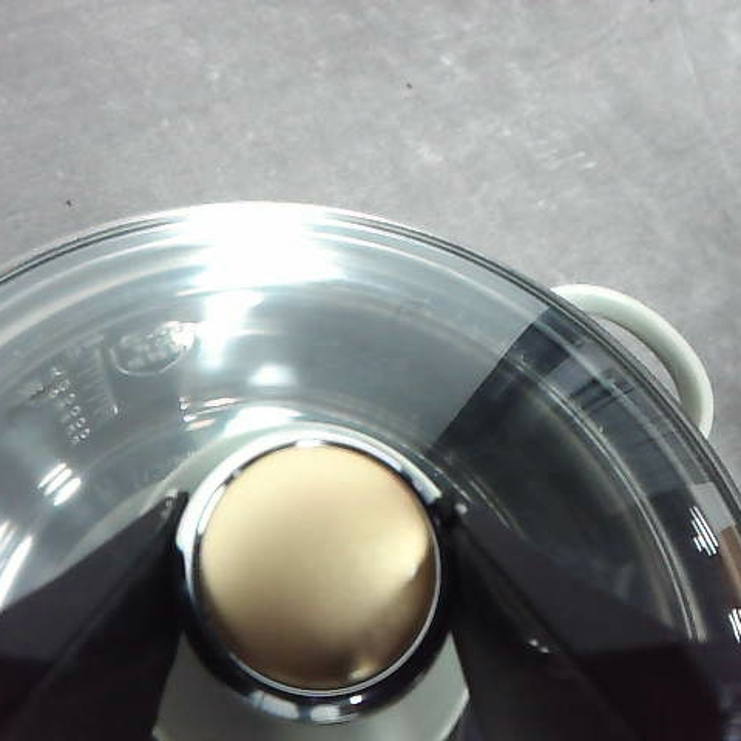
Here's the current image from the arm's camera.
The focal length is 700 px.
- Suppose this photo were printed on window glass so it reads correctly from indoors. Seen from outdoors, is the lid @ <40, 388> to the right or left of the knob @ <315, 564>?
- right
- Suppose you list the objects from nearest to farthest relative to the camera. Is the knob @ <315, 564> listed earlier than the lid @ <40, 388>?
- yes
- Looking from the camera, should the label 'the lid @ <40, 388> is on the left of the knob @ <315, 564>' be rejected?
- no
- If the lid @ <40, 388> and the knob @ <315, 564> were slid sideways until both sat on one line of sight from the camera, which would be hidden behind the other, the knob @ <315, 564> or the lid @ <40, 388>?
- the lid
